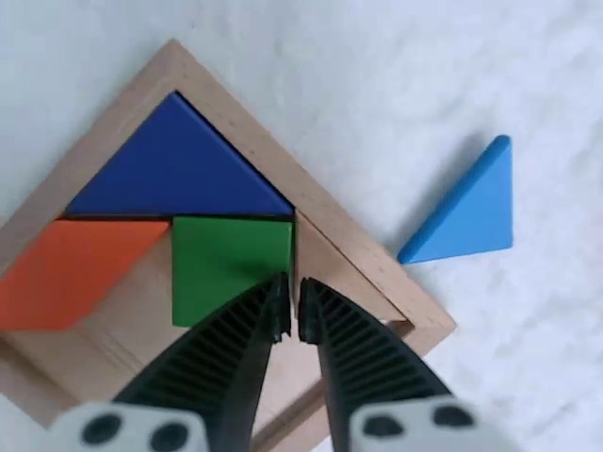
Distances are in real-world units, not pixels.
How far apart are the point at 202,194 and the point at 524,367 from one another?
0.129 m

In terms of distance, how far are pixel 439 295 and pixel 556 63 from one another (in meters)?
0.083

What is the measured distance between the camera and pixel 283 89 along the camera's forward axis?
13.5cm

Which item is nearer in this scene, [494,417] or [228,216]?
[228,216]

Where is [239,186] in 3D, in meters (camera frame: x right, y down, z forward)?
(-0.017, -0.010, 0.126)

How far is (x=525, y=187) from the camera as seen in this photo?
0.465 feet

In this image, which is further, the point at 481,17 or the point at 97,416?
the point at 481,17

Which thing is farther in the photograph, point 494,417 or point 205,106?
point 494,417

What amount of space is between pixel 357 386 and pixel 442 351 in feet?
0.265

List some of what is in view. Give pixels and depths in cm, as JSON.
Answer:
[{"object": "dark blue triangle", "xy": [180, 165], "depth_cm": 12.4}, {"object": "green square", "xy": [231, 265], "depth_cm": 13.0}, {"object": "orange parallelogram", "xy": [71, 268], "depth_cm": 13.1}, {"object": "light blue triangle", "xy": [471, 212], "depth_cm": 13.1}]

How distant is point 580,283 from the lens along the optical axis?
14.9 cm

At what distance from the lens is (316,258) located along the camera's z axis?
0.134 m

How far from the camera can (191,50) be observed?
132 mm

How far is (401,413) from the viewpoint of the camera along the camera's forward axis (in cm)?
7.4

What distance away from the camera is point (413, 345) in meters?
0.139

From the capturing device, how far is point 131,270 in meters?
0.138

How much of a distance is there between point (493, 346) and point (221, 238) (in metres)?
0.103

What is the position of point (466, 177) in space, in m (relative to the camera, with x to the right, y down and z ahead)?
(0.052, -0.013, 0.131)
